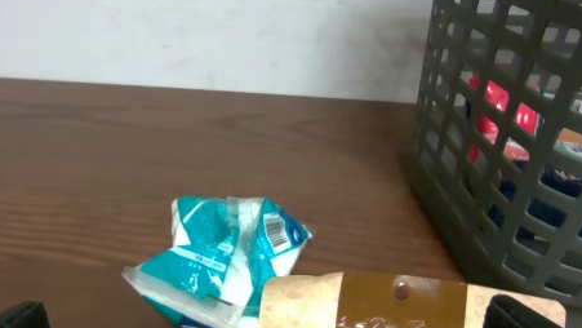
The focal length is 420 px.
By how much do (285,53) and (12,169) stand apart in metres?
0.370

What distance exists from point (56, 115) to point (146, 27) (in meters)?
0.170

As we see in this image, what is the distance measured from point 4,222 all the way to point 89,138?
155mm

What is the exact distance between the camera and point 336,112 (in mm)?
582

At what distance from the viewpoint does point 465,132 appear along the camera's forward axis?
0.327 metres

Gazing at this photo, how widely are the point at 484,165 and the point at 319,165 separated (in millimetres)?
182

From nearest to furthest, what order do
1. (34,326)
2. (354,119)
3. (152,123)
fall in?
(34,326) < (152,123) < (354,119)

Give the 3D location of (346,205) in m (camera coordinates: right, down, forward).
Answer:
(0.051, 0.040, 0.404)

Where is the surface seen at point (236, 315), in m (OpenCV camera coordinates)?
(-0.031, 0.087, 0.236)

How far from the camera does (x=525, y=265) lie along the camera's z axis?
10.94 inches

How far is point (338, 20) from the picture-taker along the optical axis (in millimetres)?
568

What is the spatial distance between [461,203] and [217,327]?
0.210 meters

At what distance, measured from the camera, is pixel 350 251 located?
35.0 centimetres

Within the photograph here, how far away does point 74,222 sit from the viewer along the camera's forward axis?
0.340 m

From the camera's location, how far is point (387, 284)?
23.8 centimetres

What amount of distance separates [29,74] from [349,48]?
466mm

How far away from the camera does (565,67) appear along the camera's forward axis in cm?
21.9

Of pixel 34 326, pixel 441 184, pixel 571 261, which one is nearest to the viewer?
pixel 34 326

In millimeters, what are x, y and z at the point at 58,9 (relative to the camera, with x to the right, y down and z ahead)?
(-315, -210, 543)

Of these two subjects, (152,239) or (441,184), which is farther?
(441,184)

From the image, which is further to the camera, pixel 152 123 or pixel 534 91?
pixel 152 123

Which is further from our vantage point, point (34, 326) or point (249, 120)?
point (249, 120)

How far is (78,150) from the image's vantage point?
17.27 inches
